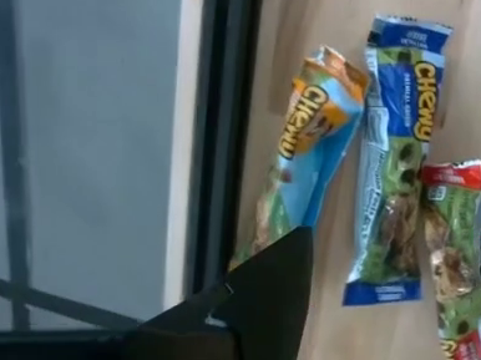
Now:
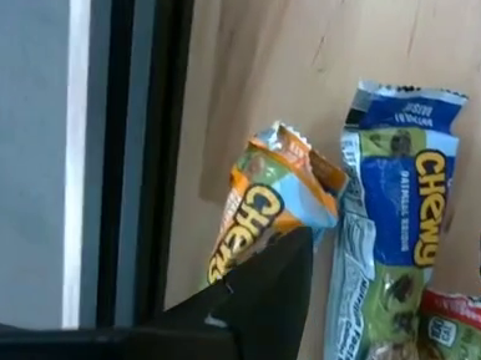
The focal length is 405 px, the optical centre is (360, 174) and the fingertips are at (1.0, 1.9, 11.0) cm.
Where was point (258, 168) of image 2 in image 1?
[311, 76]
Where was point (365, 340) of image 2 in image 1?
[383, 195]
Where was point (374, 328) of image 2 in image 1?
[388, 182]
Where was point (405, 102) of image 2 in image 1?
[407, 30]
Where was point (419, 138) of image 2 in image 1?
[417, 54]
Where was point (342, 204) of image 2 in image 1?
[366, 100]
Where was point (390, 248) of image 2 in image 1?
[398, 124]
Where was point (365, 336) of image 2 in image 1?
[383, 193]
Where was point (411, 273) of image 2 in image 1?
[413, 143]
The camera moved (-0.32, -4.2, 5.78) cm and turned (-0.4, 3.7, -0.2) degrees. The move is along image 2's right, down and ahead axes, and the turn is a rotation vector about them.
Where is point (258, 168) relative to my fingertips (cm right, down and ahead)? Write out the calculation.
Match in image 1: (311, 76)
Lens distortion: small
With the camera's turn undone = (311, 76) rotated by (0.4, -3.7, 0.2) degrees = (284, 72)
Shift in y = 72 − 168 = -96 px
Pixels from centre = 72 − 174 = -102 px
Depth = (focal length × move down − pixels from centre × move ahead) ÷ shift = (405 × (-4.2) − (-102) × 5.78) ÷ (-96) = (-1701 − (-589.56)) ÷ (-96) = -1111.44 ÷ (-96) = 11.6 cm
Right of the camera = (x − centre x) × depth ÷ focal length = (258 − 360) × 11.6 ÷ 405 = -2.9 cm
Down from the camera = (y − centre y) × depth ÷ focal length = (168 − 174) × 11.6 ÷ 405 = -0.2 cm
Offset = (right, down, depth) − fingertips = (-2.9, -0.2, 11.6) − (1.0, 1.9, 11.0) = (-3.9, -2.1, 0.6) cm
Is that point where the fingertips would close? maybe
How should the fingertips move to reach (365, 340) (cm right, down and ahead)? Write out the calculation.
Match in image 1: (383, 195)
Lens distortion: small
With the camera's turn undone = (383, 195) rotated by (0.4, -3.7, 0.2) degrees = (357, 192)
Shift in y = 192 − 340 = -148 px
Pixels from centre = 192 − 174 = 18 px
Depth = (focal length × move down − pixels from centre × move ahead) ÷ shift = (405 × (-4.2) − 18 × 5.78) ÷ (-148) = (-1701 − 104.04) ÷ (-148) = -1805.04 ÷ (-148) = 12.2 cm
Right of the camera = (x − centre x) × depth ÷ focal length = (365 − 360) × 12.2 ÷ 405 = 0.2 cm
Down from the camera = (y − centre y) × depth ÷ focal length = (340 − 174) × 12.2 ÷ 405 = 5.0 cm
Offset = (right, down, depth) − fingertips = (0.2, 5.0, 12.2) − (1.0, 1.9, 11.0) = (-0.8, 3.1, 1.2) cm
Is that point where the fingertips would close? no
